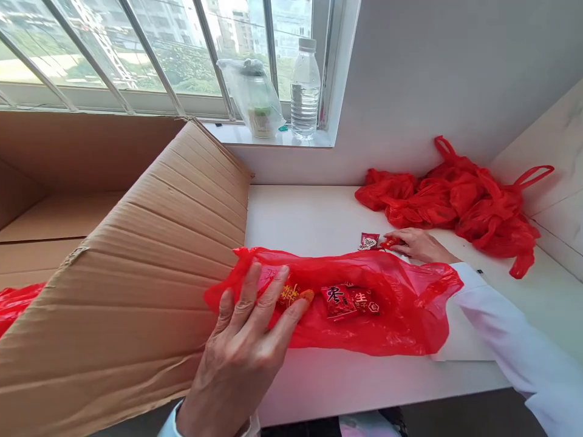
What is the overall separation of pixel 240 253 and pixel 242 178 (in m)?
0.367

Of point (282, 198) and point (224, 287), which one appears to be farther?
point (282, 198)

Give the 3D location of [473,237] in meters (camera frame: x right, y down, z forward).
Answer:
(0.464, 0.063, 0.419)

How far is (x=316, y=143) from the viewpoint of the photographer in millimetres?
517

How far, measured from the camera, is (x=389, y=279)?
28.7 cm

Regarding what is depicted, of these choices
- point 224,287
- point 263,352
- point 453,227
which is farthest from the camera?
point 453,227

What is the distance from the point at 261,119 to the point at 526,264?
2.402ft

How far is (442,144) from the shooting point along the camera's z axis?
455mm

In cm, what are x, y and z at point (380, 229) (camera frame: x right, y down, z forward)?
(30.3, 4.8, 61.2)

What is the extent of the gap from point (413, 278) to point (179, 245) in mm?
324

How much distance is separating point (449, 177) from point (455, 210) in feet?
0.517

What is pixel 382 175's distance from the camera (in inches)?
20.62

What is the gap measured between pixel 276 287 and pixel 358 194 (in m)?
0.432

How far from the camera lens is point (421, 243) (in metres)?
0.330

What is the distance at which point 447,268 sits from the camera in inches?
8.70

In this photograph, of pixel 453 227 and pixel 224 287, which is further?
pixel 453 227

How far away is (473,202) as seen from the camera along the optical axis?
0.426 metres

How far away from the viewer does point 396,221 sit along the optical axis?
44.3 cm

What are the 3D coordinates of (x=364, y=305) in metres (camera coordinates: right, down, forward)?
(0.125, 0.198, 0.313)

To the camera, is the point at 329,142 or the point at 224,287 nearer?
the point at 224,287

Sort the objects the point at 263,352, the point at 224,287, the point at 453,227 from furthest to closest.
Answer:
the point at 453,227 → the point at 224,287 → the point at 263,352

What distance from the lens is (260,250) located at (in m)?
0.205

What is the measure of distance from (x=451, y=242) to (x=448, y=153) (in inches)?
12.87
